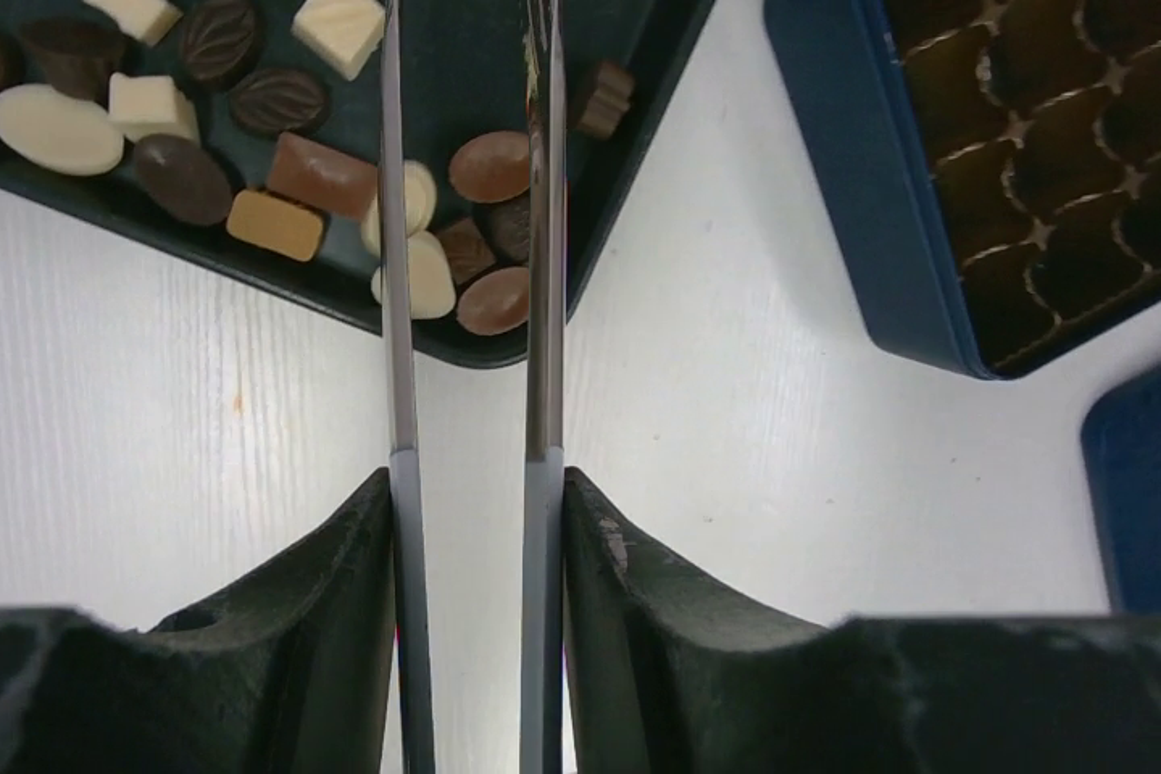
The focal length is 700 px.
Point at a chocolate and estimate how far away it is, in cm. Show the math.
Pixel: (179, 176)
Edges: (160, 206), (204, 152)
Size in the image = sqrt((204 - 160)**2 + (206 - 152)**2) = 70 px
Physical size ~ 2.4 cm
Distance = focal length * physical size / size in the image = 700 * 2.4 / 70 = 24.0 cm
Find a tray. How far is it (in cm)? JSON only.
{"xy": [460, 79], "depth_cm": 26.3}
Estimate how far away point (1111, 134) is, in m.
0.27
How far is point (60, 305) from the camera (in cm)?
26.1
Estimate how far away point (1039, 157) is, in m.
0.27
